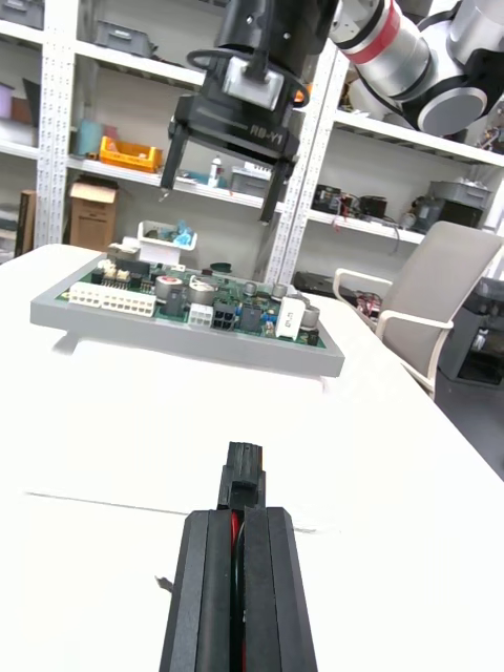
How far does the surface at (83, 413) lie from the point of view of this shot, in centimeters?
29.9
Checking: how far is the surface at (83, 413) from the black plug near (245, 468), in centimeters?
21.7
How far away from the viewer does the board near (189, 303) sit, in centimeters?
28.0
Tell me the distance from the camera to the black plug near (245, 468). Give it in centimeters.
11.9
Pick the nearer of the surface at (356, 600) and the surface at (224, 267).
surface at (356, 600)
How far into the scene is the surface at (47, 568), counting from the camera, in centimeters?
25.2
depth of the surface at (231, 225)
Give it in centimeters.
269.3
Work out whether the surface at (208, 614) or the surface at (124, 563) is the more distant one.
surface at (124, 563)
